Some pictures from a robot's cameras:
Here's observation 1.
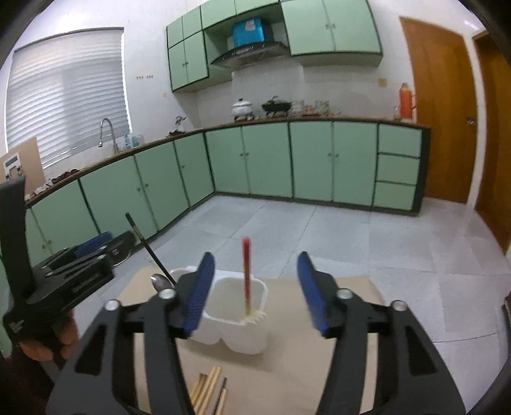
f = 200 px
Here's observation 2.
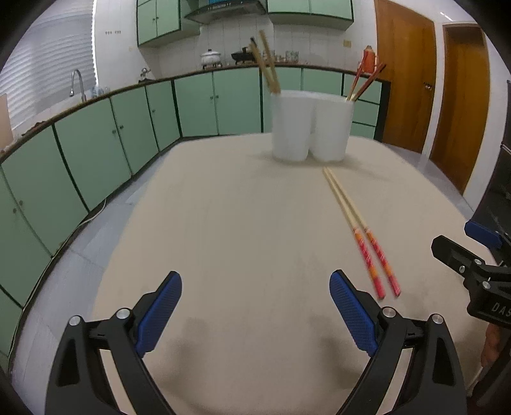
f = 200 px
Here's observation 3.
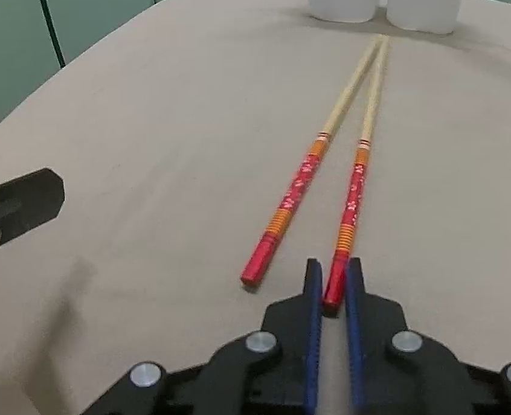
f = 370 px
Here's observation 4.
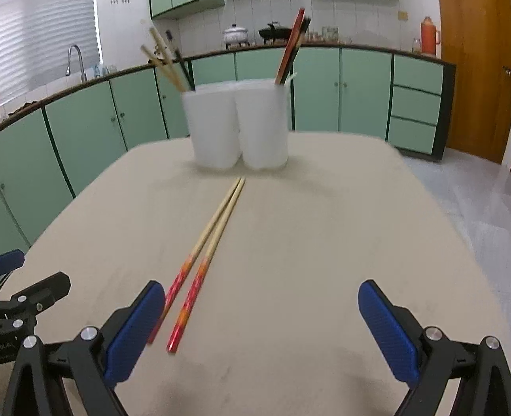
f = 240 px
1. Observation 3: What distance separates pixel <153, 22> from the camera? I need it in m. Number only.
0.38
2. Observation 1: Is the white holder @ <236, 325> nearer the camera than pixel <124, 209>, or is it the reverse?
white holder @ <236, 325>
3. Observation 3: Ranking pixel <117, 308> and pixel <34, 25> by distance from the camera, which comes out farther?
pixel <34, 25>
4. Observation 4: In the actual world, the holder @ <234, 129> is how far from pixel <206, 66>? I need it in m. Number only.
1.90
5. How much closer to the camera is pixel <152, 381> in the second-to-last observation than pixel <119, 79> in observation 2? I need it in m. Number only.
1.23
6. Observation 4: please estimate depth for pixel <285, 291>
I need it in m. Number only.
0.18
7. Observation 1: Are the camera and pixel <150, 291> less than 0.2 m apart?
no
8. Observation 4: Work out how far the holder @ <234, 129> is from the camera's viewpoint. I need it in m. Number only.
0.33
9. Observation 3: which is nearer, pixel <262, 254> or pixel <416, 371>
pixel <416, 371>
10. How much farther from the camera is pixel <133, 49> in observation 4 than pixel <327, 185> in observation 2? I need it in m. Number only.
1.48
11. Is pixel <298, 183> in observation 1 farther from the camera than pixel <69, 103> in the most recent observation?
yes
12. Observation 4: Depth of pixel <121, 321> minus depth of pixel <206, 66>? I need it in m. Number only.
-1.74
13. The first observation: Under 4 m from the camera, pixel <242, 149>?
yes
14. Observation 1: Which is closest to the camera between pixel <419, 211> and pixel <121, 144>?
pixel <419, 211>
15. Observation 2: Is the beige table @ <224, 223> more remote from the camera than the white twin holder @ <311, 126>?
no
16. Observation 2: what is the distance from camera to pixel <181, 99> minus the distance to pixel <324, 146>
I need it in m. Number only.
1.36
